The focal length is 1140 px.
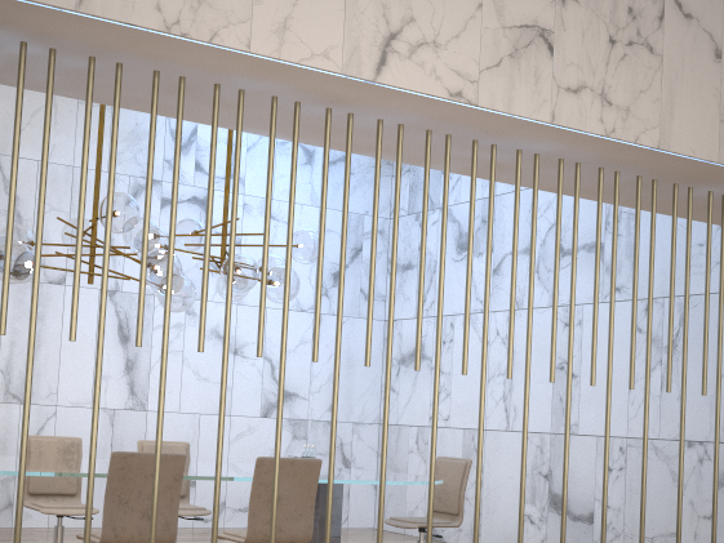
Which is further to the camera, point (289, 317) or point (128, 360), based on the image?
point (289, 317)

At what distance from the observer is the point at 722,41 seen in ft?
17.5

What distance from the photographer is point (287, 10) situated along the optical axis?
4089 mm

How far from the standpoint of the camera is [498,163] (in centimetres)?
546

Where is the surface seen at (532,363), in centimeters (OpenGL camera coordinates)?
(171, -93, -1156)

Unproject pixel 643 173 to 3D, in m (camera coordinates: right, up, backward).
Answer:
(1.33, 0.46, -5.54)

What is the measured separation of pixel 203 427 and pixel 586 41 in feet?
27.8

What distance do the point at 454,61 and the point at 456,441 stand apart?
8.41m

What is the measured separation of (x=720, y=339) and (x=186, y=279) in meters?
4.01

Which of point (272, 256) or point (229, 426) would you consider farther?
point (229, 426)

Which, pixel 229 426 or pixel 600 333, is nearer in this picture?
pixel 600 333

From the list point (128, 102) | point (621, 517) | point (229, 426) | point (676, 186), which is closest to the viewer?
point (128, 102)

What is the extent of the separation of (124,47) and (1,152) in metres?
8.03

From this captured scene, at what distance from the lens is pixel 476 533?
469cm

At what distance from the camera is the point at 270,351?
42.6ft

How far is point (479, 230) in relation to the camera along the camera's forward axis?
12.5m

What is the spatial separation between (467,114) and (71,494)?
6.04 metres

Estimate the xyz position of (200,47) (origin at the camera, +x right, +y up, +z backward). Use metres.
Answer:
(-0.56, 0.77, -3.96)

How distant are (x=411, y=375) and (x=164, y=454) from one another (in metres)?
6.58

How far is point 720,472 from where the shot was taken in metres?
9.47

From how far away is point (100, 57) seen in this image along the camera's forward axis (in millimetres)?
4126

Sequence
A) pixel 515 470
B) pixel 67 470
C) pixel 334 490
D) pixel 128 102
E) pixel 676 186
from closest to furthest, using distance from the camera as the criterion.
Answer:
pixel 128 102, pixel 676 186, pixel 67 470, pixel 334 490, pixel 515 470

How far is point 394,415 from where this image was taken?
44.2 ft
